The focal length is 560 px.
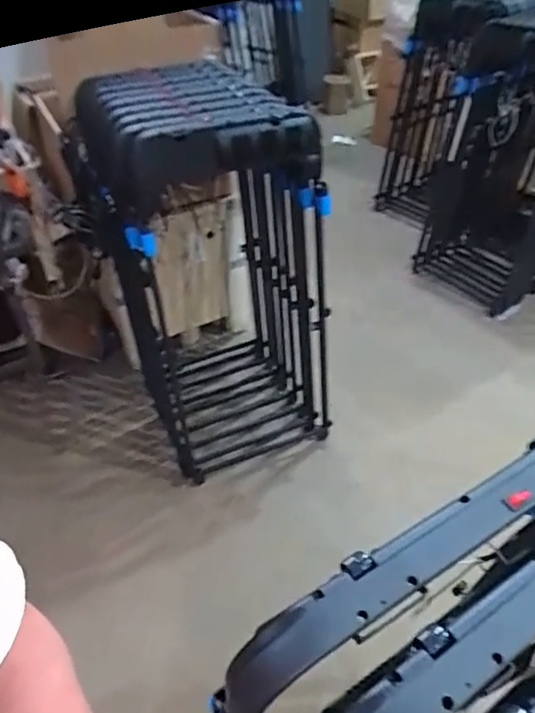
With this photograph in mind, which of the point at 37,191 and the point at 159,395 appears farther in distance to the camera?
the point at 159,395

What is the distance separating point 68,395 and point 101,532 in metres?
0.606

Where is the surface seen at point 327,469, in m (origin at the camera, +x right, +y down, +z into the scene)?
(0.193, 0.366, 1.802)

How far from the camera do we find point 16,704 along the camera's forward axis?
0.378 m

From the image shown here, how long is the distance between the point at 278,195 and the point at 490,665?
1.393m

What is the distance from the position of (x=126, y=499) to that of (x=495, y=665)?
5.084 feet

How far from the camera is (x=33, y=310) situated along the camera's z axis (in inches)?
87.19

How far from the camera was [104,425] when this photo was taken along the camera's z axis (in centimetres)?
198.2

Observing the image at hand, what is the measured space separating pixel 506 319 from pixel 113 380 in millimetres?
1568

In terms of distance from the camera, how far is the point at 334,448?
6.038 feet

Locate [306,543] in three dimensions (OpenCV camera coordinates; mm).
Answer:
(112, 542, 1610)

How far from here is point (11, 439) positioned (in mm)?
1995

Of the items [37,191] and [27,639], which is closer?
[27,639]

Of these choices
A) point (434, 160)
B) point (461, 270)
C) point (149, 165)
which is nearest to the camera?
point (149, 165)

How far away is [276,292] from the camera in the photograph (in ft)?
6.140

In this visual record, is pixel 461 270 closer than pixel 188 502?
No

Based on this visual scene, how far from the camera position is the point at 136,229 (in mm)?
1343

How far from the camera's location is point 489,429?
1793mm

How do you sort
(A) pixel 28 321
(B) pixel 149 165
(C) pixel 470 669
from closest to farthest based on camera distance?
(C) pixel 470 669, (B) pixel 149 165, (A) pixel 28 321

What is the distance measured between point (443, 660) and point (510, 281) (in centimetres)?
221.0

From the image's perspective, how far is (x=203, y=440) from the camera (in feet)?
6.458

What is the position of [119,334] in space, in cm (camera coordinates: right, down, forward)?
(-57.9, -8.6, 217.1)

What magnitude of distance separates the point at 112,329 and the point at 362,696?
6.446 ft
